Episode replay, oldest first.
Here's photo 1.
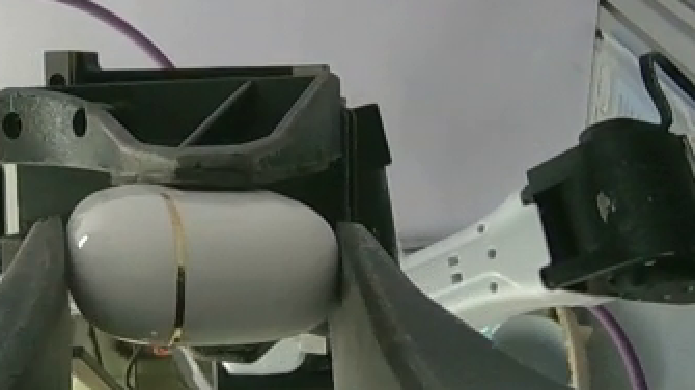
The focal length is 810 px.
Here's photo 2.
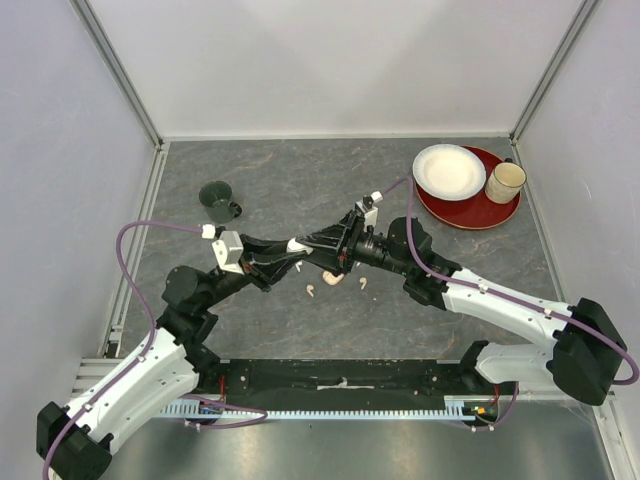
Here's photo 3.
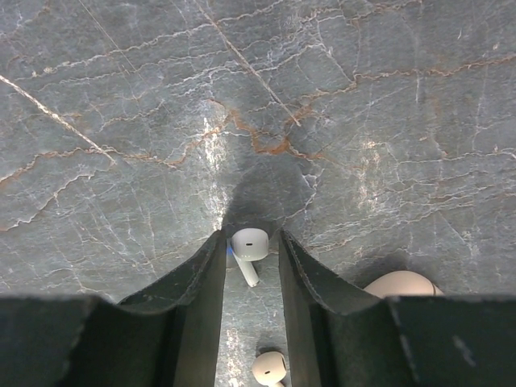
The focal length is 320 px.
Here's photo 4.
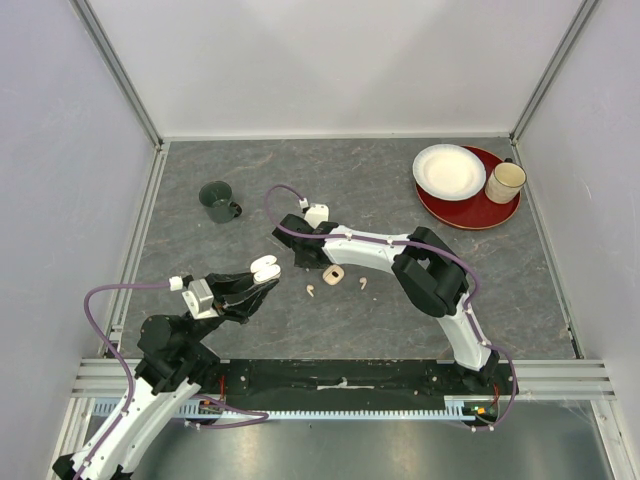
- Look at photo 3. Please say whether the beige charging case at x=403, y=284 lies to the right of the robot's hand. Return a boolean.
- True
